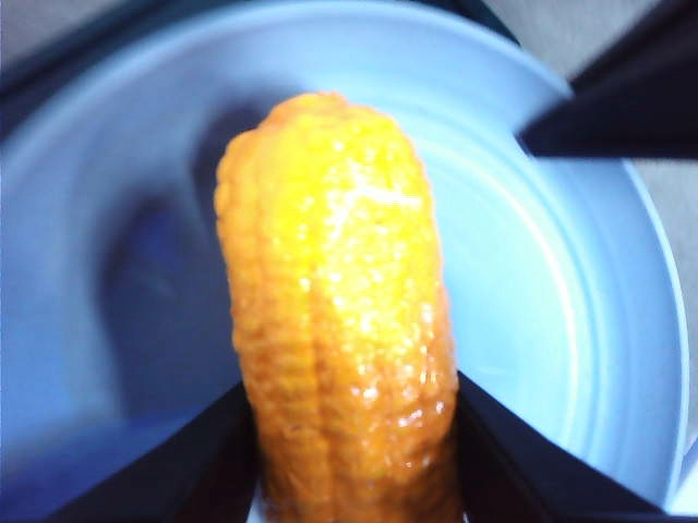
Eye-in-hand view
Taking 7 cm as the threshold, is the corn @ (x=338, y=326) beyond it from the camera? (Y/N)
Y.
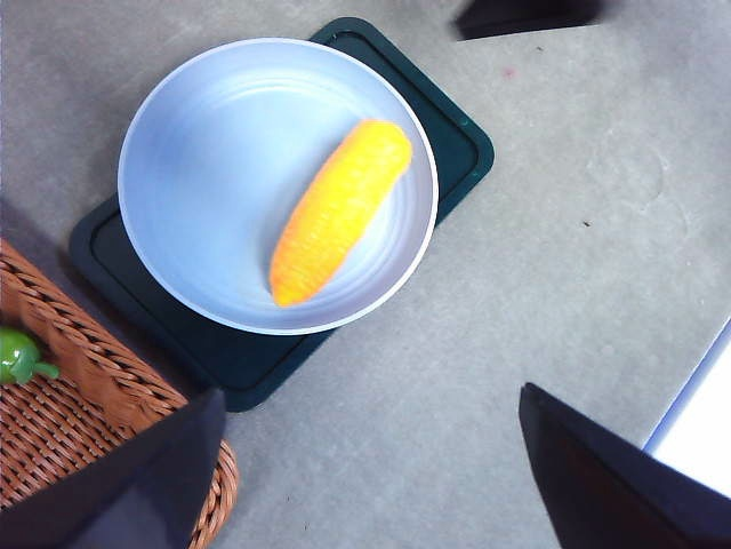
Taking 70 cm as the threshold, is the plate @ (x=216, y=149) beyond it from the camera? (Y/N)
N.
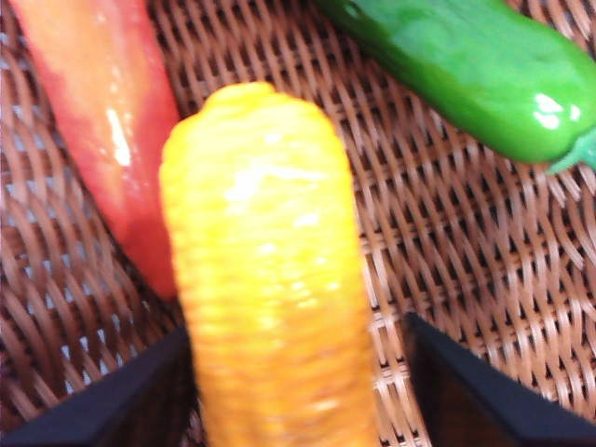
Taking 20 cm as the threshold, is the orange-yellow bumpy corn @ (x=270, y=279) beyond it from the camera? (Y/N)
N.
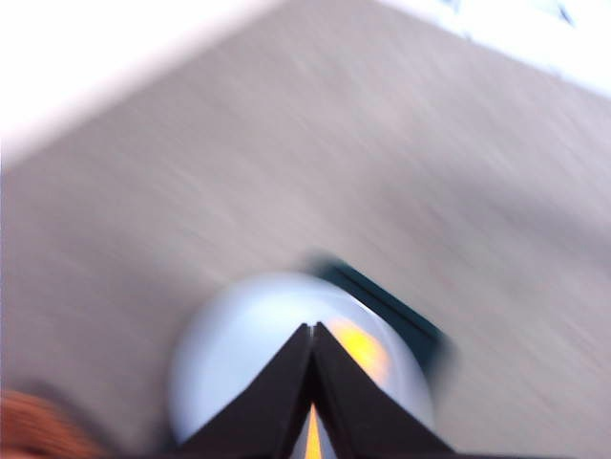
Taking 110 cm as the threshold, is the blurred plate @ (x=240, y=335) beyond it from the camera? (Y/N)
N.
